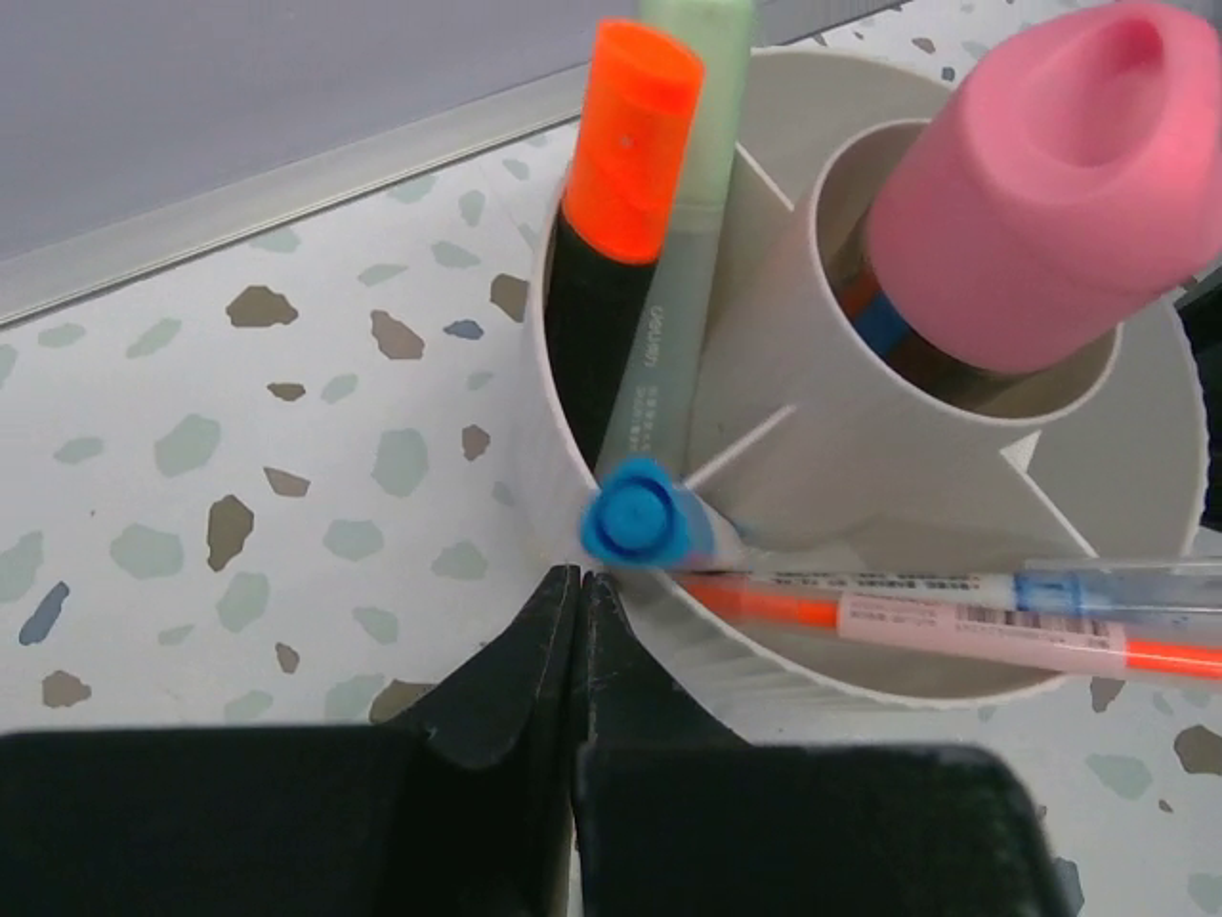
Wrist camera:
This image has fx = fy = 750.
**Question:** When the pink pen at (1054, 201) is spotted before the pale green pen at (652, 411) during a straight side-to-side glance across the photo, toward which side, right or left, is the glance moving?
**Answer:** left

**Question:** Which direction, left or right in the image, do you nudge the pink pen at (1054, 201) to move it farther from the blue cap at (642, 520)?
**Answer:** right

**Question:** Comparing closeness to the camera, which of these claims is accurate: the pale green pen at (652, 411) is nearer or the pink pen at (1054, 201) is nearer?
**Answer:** the pink pen is nearer

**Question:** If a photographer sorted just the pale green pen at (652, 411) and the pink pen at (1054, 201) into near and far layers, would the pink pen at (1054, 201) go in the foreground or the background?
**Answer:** the foreground

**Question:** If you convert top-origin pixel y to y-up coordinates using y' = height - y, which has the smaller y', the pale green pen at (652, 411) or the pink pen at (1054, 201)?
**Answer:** the pale green pen

